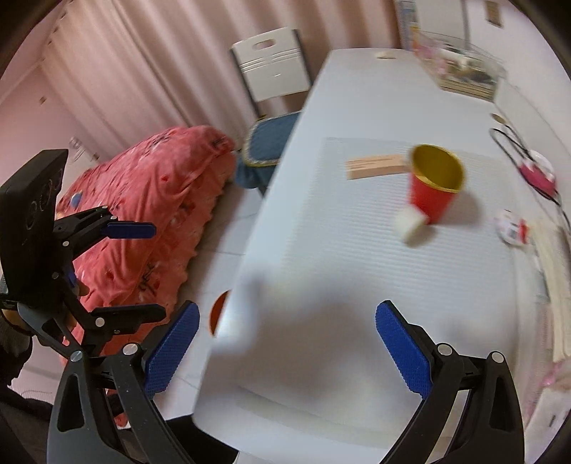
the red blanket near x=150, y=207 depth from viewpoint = 89.2 centimetres
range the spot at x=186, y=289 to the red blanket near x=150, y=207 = 53.0 centimetres
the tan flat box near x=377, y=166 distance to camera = 28.5 centimetres
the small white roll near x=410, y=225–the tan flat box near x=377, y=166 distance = 12.1 centimetres
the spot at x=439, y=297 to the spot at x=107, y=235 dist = 34.6 centimetres
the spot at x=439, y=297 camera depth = 19.0 centimetres
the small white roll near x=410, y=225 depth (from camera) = 20.6 centimetres
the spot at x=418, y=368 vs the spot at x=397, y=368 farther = the spot at x=397, y=368
